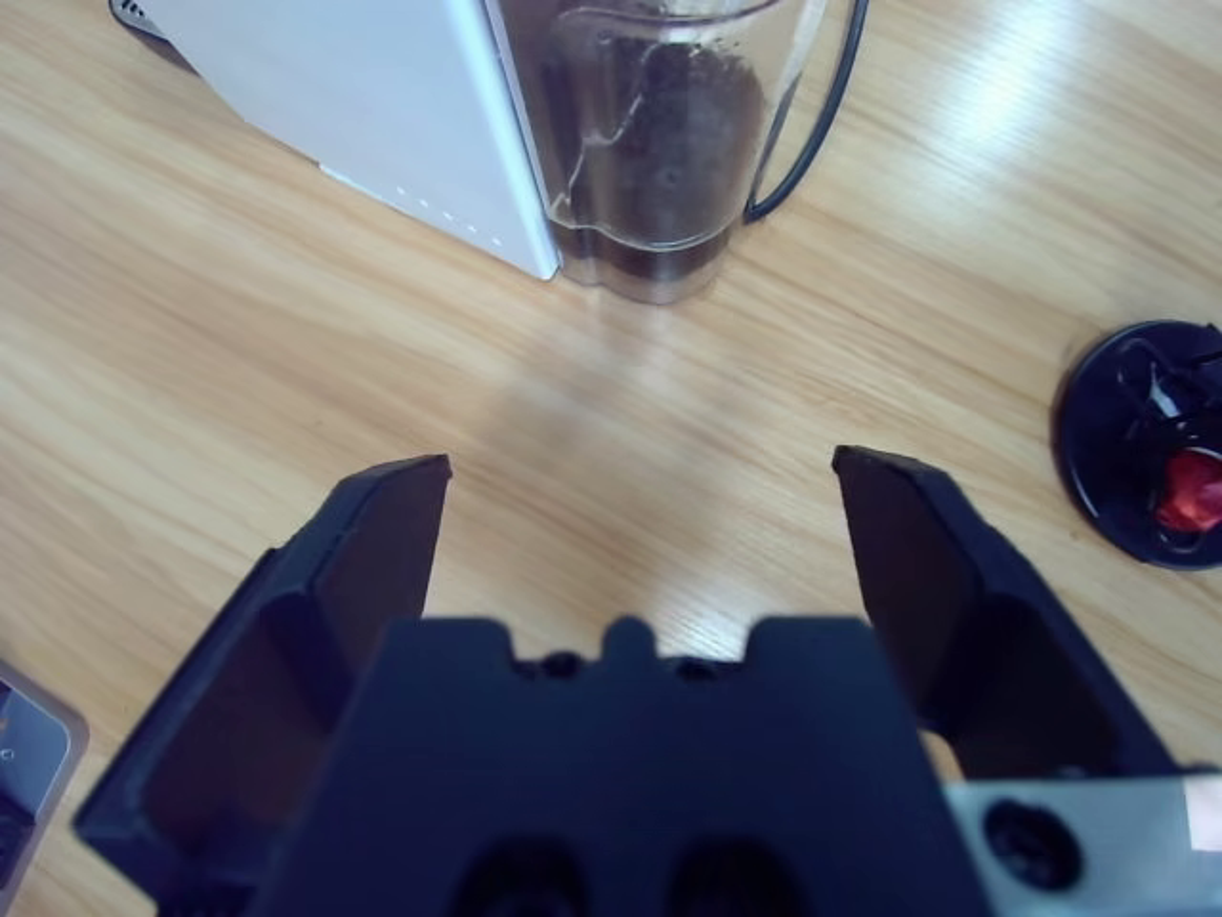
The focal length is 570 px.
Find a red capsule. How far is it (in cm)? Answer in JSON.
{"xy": [1188, 491], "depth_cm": 20.9}
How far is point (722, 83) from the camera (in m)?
0.136
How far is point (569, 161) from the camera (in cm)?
17.5
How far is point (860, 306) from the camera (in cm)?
25.5
